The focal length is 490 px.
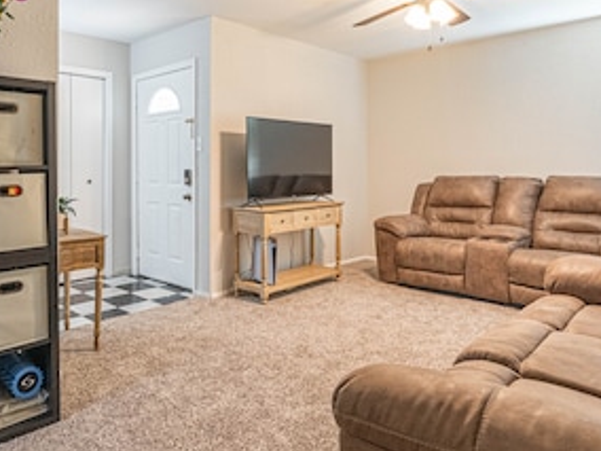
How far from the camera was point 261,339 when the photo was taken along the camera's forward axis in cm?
332

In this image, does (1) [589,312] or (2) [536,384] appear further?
(1) [589,312]

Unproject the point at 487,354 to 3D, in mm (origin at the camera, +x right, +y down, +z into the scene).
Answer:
(617, 424, 1932)

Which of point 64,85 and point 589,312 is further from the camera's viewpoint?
point 64,85

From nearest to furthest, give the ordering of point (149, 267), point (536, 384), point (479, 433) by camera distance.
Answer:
point (479, 433), point (536, 384), point (149, 267)

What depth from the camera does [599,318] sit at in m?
2.39

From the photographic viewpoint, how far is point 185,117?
13.7 ft

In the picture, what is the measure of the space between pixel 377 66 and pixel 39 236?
476cm

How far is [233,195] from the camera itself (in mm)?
4327

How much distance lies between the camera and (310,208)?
14.6 feet

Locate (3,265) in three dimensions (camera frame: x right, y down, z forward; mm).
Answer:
(-1250, 163, 1890)

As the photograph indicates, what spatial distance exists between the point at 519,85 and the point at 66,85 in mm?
4352

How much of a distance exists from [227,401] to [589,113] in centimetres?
419

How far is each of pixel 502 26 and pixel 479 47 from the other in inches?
20.2

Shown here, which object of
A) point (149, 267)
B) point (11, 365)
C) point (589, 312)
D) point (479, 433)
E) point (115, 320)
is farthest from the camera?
point (149, 267)

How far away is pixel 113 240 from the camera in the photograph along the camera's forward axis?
4724 millimetres

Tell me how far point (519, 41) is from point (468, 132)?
98 cm

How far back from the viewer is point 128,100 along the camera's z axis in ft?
15.2

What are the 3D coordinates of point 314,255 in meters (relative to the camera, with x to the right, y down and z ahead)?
(0.07, 0.25, 5.14)

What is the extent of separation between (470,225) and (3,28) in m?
4.25

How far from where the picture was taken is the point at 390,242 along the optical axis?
16.0 feet

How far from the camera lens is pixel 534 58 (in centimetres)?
496

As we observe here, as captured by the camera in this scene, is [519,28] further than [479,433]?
Yes
